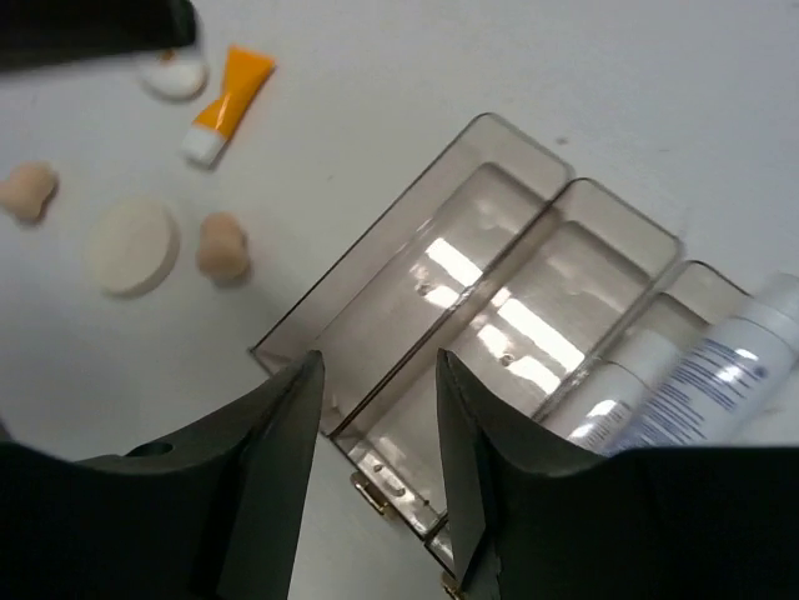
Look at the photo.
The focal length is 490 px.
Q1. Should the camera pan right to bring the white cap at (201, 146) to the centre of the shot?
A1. no

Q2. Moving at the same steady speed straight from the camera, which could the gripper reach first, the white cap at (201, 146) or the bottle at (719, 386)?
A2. the bottle

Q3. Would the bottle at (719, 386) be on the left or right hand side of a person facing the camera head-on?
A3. left

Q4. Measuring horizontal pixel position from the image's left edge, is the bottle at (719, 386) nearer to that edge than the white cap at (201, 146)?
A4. no

